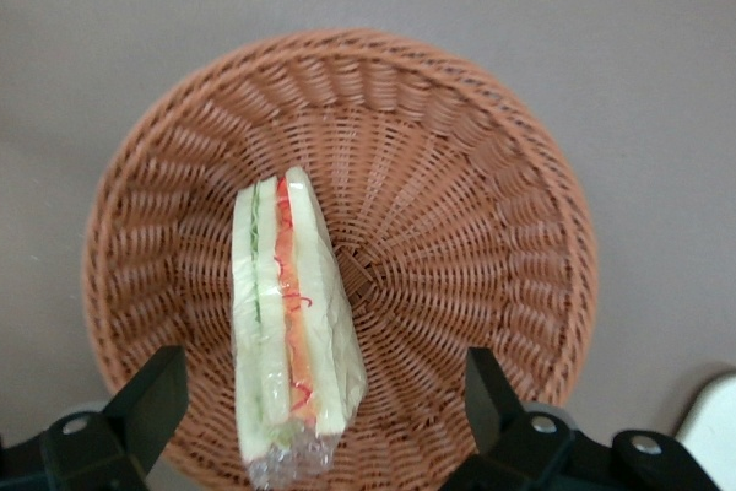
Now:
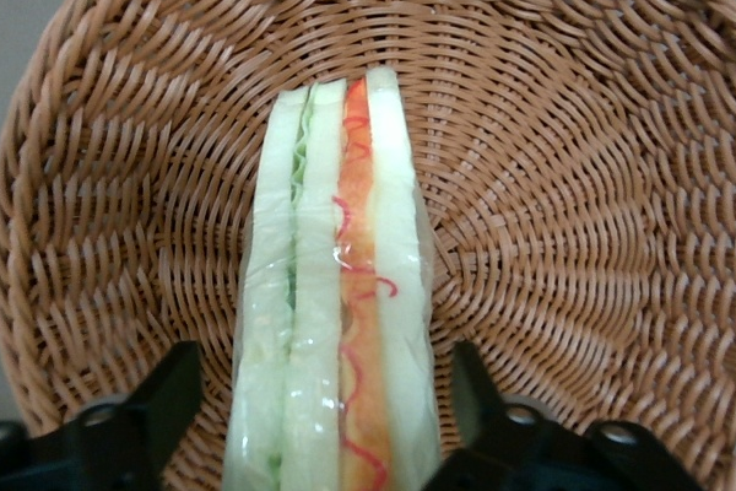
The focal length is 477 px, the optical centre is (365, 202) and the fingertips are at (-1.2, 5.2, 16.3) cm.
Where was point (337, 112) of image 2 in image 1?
[272, 201]
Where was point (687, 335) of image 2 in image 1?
[530, 290]
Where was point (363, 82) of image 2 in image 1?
[285, 179]
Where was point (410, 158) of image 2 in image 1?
[316, 224]
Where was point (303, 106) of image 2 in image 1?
[252, 200]
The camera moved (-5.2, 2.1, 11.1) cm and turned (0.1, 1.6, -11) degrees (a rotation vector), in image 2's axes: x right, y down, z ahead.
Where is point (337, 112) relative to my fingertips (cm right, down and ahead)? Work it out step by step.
Match in image 1: (272, 201)
Lens distortion: small
With the camera's turn undone = (272, 201) rotated by (-0.1, -1.6, 11) degrees = (260, 183)
Disparity in x = 260 − 337 = -77 px
Pixels from centre = 260 − 365 = -105 px
Depth = (focal length × move right − pixels from centre × move ahead) / disparity = (477 × (-5.2) − (-105) × 11.1) / (-77) = (-2480.4 − (-1165.5)) / (-77) = -1314.9 / (-77) = 17.1 cm
Right of the camera = (x − centre x) × depth / focal length = (337 − 365) × 17.1 / 477 = -1.0 cm
Down from the camera = (y − centre y) × depth / focal length = (112 − 202) × 17.1 / 477 = -3.2 cm
From the fingertips = (right, down, depth) − fingertips = (-1.0, -3.2, 17.1) − (-1.2, 5.2, 16.3) = (0.2, -8.4, 0.8) cm
Between the fingers? no
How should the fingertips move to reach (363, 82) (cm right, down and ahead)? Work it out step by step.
Match in image 1: (285, 179)
Lens distortion: small
With the camera's turn undone = (285, 179) rotated by (-0.1, -1.6, 11) degrees = (277, 164)
Disparity in x = 277 − 363 = -86 px
Pixels from centre = 277 − 365 = -88 px
Depth = (focal length × move right − pixels from centre × move ahead) / disparity = (477 × (-5.2) − (-88) × 11.1) / (-86) = (-2480.4 − (-976.8)) / (-86) = -1503.6 / (-86) = 17.5 cm
Right of the camera = (x − centre x) × depth / focal length = (363 − 365) × 17.5 / 477 = -0.1 cm
Down from the camera = (y − centre y) × depth / focal length = (82 − 202) × 17.5 / 477 = -4.4 cm
From the fingertips = (right, down, depth) − fingertips = (-0.1, -4.4, 17.5) − (-1.2, 5.2, 16.3) = (1.1, -9.6, 1.2) cm
Between the fingers? no
